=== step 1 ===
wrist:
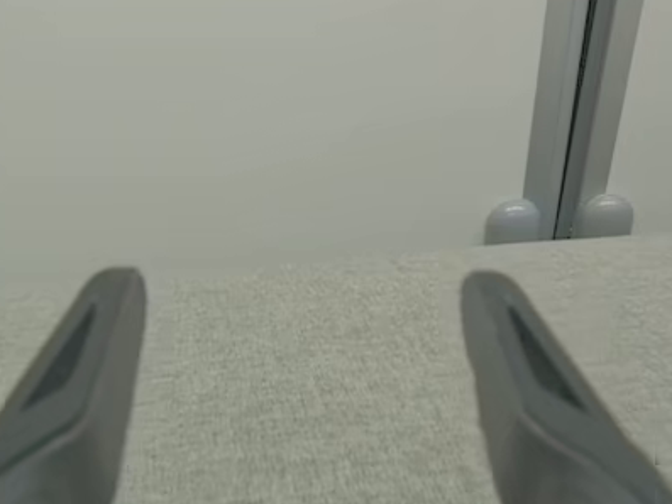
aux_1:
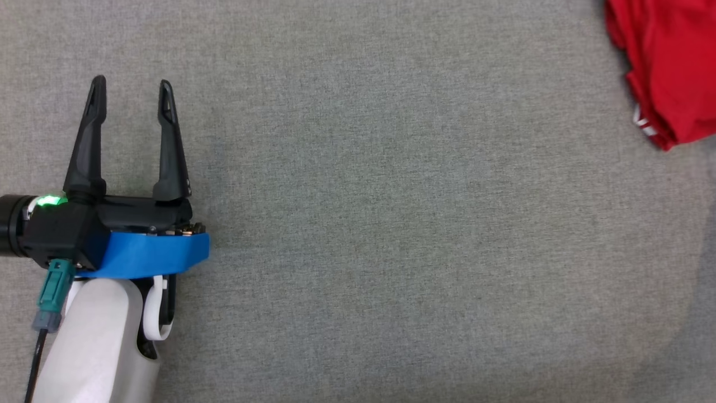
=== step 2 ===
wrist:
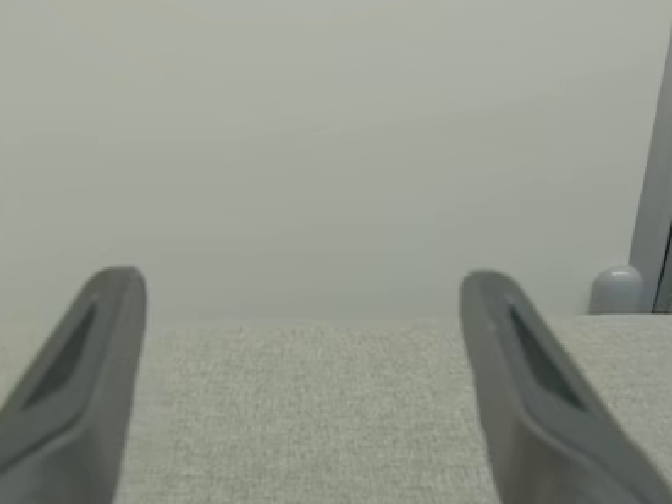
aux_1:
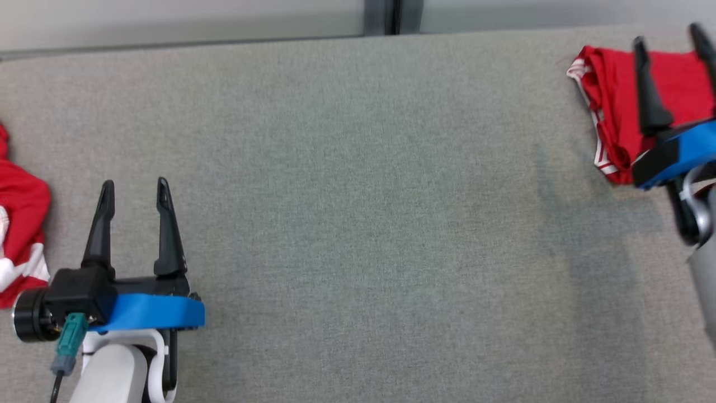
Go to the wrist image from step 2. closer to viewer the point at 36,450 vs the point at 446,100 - the point at 36,450
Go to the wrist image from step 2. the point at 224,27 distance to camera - 58.6 centimeters
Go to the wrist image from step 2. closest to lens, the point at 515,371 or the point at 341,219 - the point at 515,371
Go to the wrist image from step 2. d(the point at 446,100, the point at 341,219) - 12.4 centimeters
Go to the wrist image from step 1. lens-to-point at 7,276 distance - 56.9 centimeters
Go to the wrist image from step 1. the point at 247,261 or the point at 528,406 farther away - the point at 247,261
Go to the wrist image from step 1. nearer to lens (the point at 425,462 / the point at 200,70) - the point at 425,462
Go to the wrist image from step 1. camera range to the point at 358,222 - 59.0 centimeters
